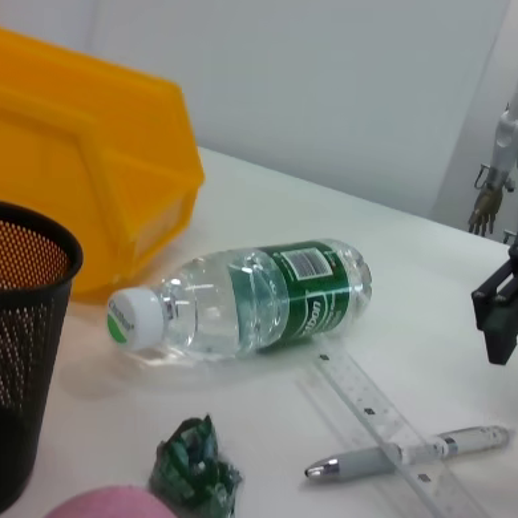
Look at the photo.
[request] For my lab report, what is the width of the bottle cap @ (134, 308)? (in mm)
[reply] 29
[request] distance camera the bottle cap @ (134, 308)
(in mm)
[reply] 407
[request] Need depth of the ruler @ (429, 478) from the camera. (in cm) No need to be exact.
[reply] 40
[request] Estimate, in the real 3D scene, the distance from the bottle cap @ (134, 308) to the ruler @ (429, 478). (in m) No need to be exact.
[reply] 0.17
